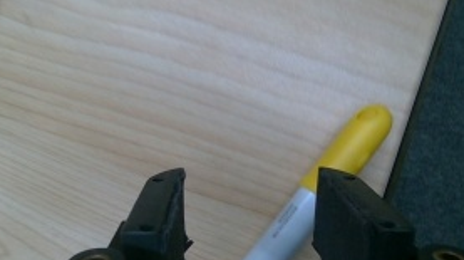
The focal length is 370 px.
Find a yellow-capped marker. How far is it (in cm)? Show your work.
Pixel: (352, 148)
Edges: (265, 232), (293, 253)
Span in pixels = sqrt((293 - 265)^2 + (253 - 232)^2) = 35 px
True span ≈ 1.4 cm
Distance = focal length * true span / span in pixels = 370 * 1.4 / 35 = 14.8 cm
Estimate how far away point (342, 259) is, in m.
0.082
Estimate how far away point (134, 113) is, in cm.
16.5
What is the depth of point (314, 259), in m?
0.155
